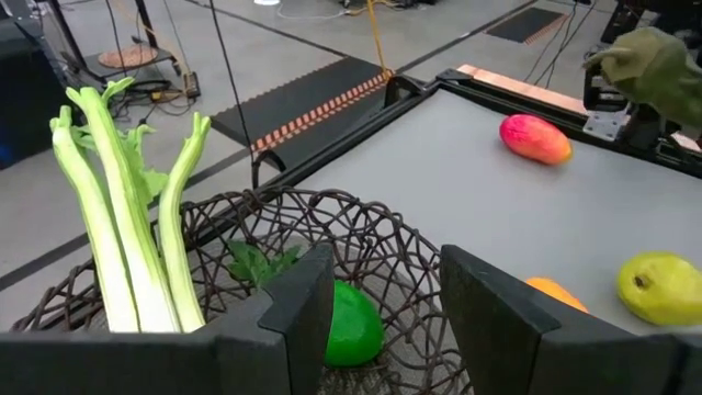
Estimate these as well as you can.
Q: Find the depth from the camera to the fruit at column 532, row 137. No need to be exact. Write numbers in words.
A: twenty-one inches
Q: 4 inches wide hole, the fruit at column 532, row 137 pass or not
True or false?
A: true
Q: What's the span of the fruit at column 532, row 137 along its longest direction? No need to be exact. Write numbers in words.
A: four inches
